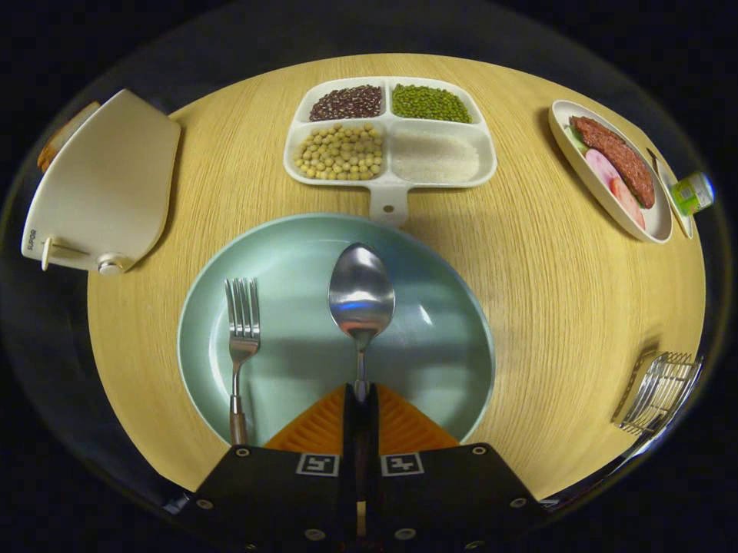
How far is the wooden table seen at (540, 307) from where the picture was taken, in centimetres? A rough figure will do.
16 centimetres
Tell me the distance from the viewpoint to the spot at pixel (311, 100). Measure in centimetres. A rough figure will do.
19 centimetres
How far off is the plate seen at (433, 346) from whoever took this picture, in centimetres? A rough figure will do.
15 centimetres
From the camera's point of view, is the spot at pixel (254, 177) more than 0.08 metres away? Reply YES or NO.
YES
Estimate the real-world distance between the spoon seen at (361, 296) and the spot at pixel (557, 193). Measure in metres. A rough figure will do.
0.20 metres
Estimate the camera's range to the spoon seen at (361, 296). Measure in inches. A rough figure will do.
6 inches
